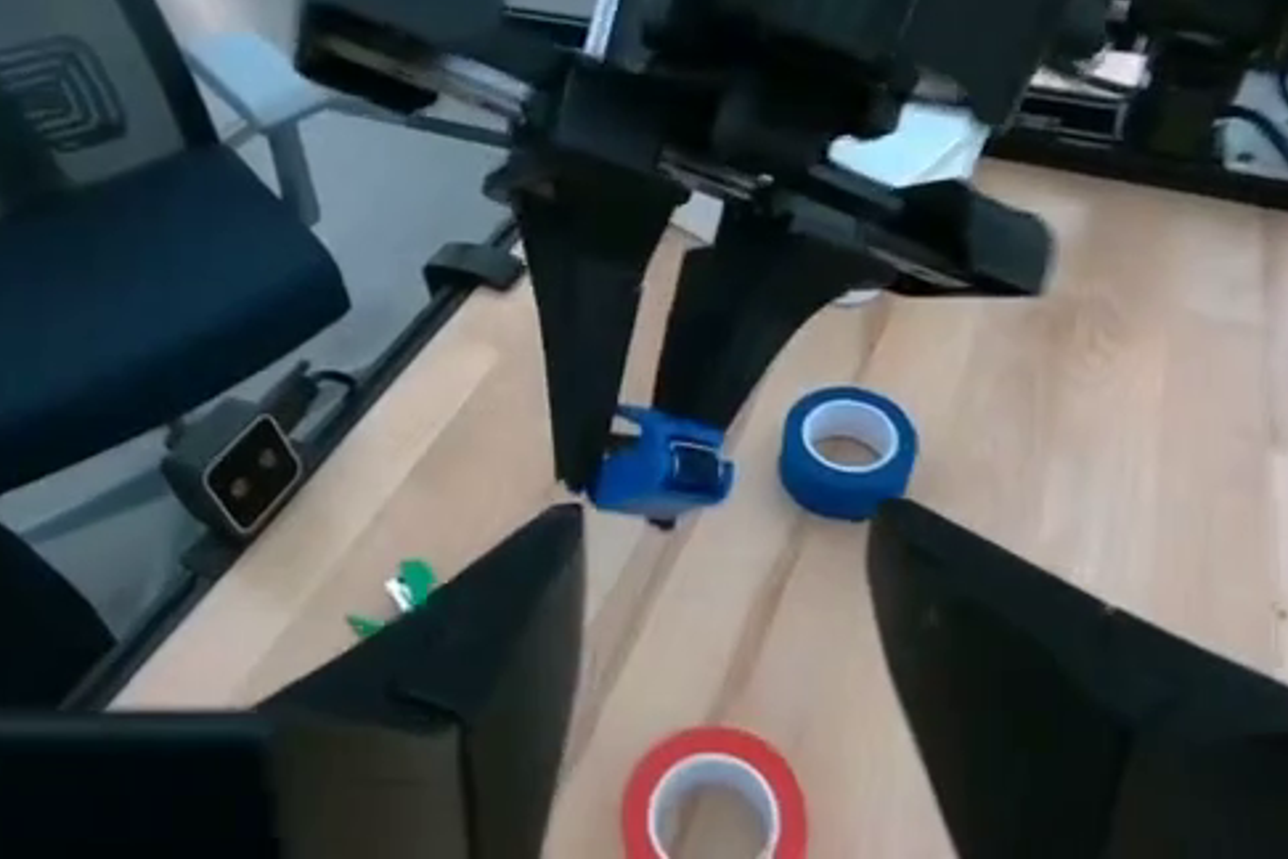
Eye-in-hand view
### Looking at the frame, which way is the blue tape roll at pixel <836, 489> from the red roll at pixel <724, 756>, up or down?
up

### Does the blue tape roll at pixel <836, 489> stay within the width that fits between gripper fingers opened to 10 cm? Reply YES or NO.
YES

